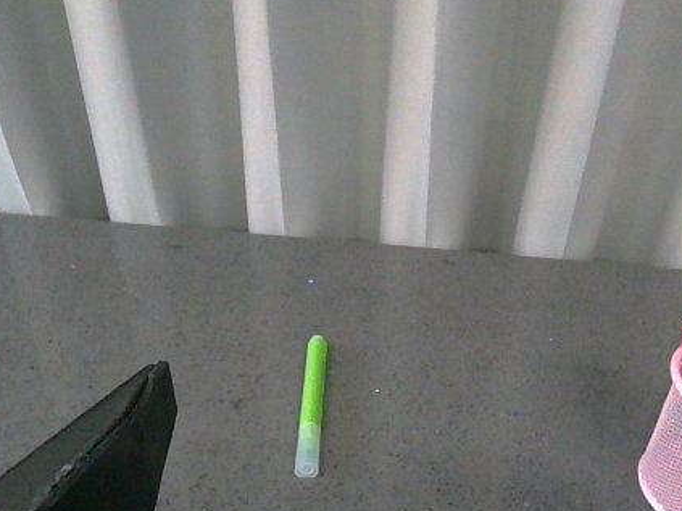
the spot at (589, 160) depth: 60.6 cm.
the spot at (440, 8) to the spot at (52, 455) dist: 53.0 cm.
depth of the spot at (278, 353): 53.2 cm.
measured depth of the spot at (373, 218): 70.5 cm.
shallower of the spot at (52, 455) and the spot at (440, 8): The spot at (52, 455).
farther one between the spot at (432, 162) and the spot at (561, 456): The spot at (432, 162).
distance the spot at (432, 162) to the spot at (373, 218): 11.3 cm.
